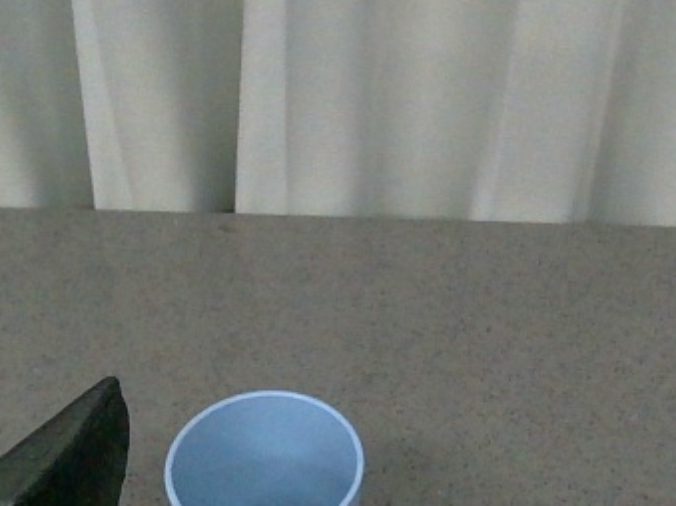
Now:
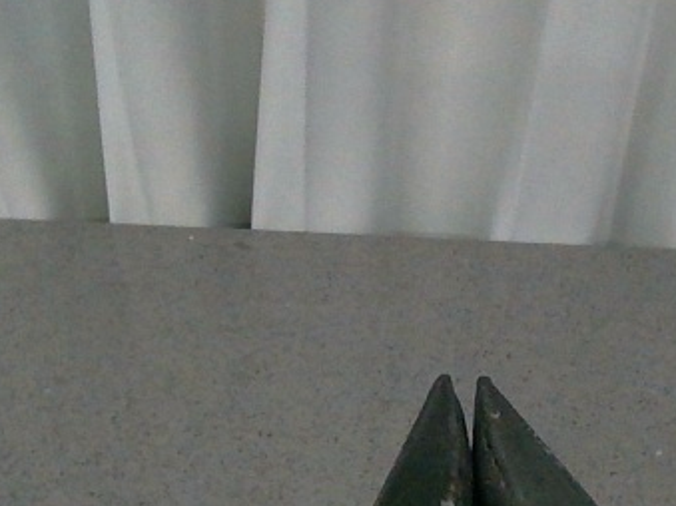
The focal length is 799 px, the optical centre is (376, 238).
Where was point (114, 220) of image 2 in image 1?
[99, 206]
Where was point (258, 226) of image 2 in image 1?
[241, 210]
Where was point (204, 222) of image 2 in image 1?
[188, 207]
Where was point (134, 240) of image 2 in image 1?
[119, 225]
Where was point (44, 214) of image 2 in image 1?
[29, 201]
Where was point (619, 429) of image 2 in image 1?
[595, 396]
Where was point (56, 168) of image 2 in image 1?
[41, 156]
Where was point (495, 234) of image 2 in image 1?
[475, 214]
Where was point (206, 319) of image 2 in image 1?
[191, 300]
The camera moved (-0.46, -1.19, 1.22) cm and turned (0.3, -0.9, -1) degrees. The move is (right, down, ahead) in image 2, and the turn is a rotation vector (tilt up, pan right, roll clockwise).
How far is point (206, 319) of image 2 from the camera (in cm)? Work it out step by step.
Match in image 1: (191, 300)
Lens distortion: small
Without the rotation = (191, 300) rotated by (-0.3, 0.9, 1) degrees = (203, 301)
Disparity in y = 301 − 319 = -18 px
Pixels from centre = 301 − 238 = 63 px
Depth = (focal length × move down − pixels from centre × move ahead) ÷ disparity = (799 × (-1.19) − 63 × 1.22) ÷ (-18) = (-950.81 − 76.86) ÷ (-18) = -1027.67 ÷ (-18) = 57.1 cm
